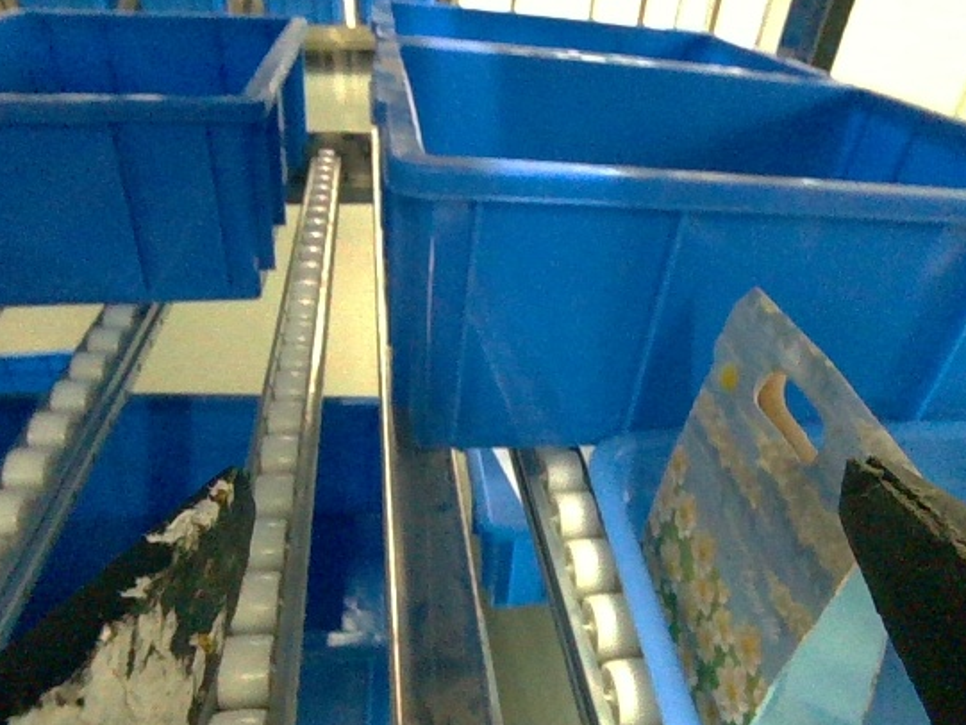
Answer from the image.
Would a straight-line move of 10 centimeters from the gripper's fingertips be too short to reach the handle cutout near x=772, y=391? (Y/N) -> Y
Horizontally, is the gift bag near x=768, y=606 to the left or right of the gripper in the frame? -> right
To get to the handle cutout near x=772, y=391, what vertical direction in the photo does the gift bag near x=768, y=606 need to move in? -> up
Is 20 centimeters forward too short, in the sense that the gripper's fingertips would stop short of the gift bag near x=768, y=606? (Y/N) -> N
